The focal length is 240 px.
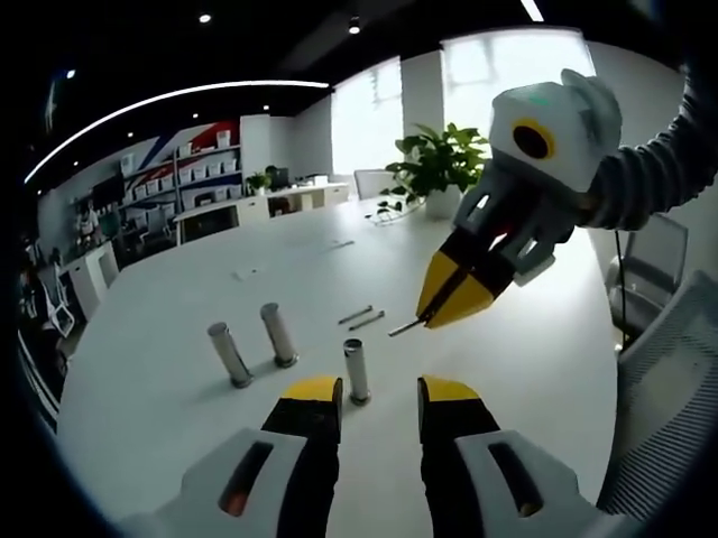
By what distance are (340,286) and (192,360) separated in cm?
24.5

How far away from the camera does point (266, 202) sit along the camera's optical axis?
2.52 metres

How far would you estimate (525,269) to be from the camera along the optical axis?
124 millimetres

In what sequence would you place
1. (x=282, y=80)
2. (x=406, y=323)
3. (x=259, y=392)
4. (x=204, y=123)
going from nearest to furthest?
(x=259, y=392)
(x=406, y=323)
(x=282, y=80)
(x=204, y=123)

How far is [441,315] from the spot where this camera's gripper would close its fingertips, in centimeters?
6.1

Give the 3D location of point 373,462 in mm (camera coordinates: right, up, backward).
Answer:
(-1, -130, -128)

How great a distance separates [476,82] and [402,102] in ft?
3.28

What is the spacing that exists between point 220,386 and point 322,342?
0.12 meters

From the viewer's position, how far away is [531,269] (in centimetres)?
12.3

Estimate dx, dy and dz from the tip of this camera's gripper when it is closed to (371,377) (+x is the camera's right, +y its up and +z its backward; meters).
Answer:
(-0.005, -0.036, -0.090)

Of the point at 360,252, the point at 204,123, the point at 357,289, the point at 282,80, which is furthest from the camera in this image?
the point at 204,123

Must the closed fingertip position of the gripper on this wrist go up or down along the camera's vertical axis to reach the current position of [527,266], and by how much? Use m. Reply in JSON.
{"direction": "up", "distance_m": 0.064}

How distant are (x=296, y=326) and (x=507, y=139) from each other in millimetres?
282

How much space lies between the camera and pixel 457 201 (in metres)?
0.76

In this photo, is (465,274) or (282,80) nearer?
(465,274)

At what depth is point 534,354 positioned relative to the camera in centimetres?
20.6

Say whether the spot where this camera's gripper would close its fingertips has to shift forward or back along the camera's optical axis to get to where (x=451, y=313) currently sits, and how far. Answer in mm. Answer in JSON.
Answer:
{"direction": "forward", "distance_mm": 29}

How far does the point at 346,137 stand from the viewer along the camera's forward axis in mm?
3647

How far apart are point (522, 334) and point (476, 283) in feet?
0.54

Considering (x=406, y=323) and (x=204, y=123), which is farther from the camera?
(x=204, y=123)

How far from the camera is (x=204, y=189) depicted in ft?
11.76

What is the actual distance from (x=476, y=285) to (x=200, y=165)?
17.285ft

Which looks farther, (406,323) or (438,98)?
(438,98)

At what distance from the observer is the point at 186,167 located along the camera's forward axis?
10.648 feet

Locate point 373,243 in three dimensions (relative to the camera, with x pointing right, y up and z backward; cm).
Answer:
(-0.2, 7.3, -56.4)

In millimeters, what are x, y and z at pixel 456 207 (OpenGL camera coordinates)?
(289, 235, -783)

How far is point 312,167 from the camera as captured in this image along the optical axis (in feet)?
14.96
